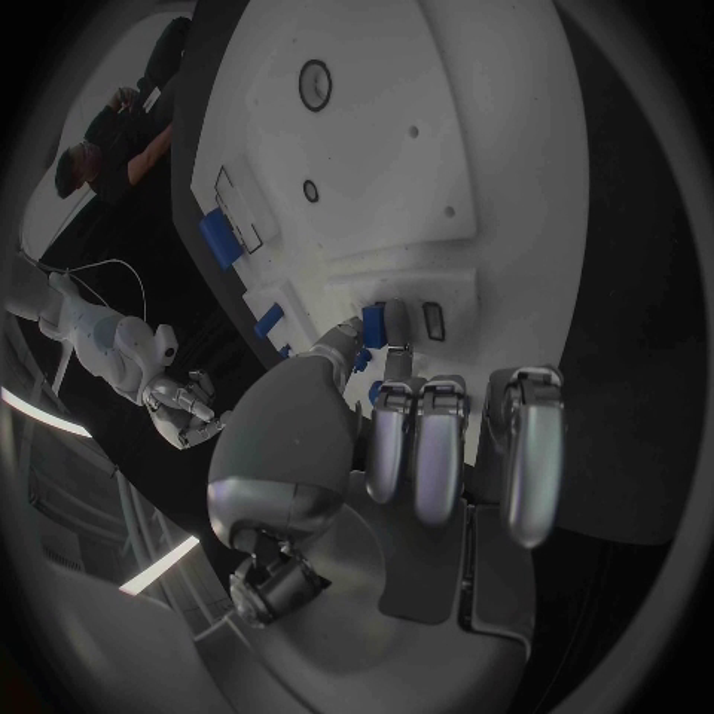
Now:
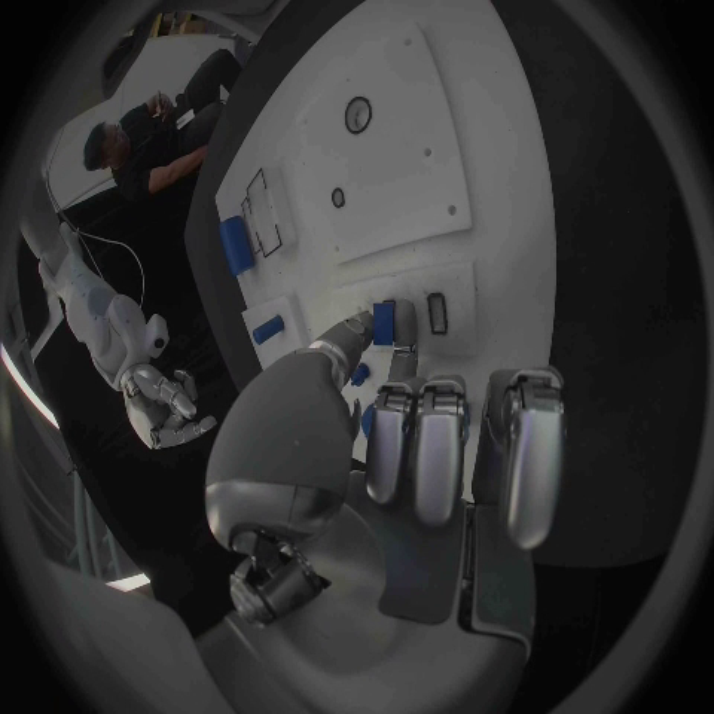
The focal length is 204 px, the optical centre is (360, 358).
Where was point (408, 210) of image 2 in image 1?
[393, 208]
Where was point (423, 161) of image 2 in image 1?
[407, 144]
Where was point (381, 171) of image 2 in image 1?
[354, 159]
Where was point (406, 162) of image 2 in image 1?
[385, 146]
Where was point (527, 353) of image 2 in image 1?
[533, 365]
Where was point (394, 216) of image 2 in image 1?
[378, 215]
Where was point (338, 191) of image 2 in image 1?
[309, 183]
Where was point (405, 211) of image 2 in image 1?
[390, 210]
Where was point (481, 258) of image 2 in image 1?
[486, 265]
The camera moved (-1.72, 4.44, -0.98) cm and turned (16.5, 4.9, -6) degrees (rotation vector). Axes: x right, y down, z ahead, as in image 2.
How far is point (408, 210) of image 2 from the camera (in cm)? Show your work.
Match in image 1: (393, 208)
Lens distortion: too large to triangulate
Depth ≈ 11.2 cm
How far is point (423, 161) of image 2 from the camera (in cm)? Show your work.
Match in image 1: (407, 144)
Lens distortion: too large to triangulate
Depth ≈ 9.4 cm
